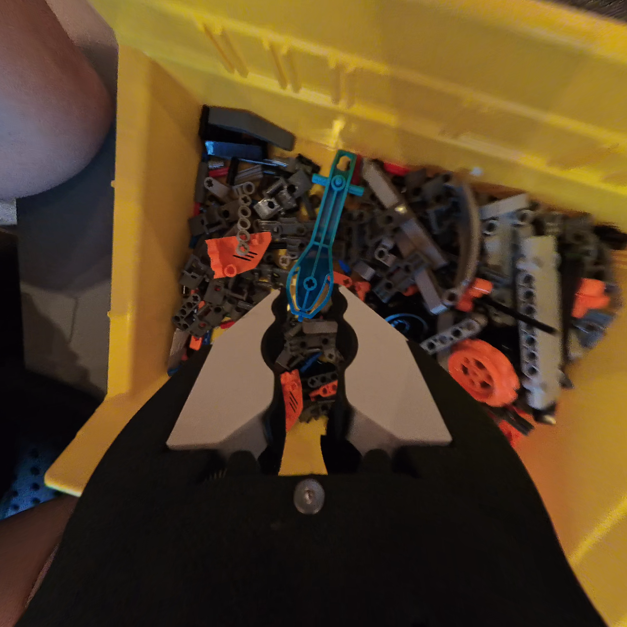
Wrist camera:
How far away does the point at (x=494, y=160) sit from the point where this was shot (cm)? Round it. Use a full sentence. The point at (x=494, y=160) has a depth from the camera of 12 centimeters.
What's the distance to the point at (x=334, y=500) from the camera position (cm)? Round it. Use a full sentence. Measured from the camera, the point at (x=334, y=500) is 5 centimeters away.
Distance of the point at (x=15, y=607) from the lens (cm)? Round it. Use a full sentence. Relative to the camera, the point at (x=15, y=607) sits at a depth of 18 centimeters.
Of the two, the point at (x=532, y=415) and the point at (x=389, y=25), which one is farther back? Use a full sentence. Of the point at (x=532, y=415) and the point at (x=389, y=25), the one farther from the camera is the point at (x=532, y=415).
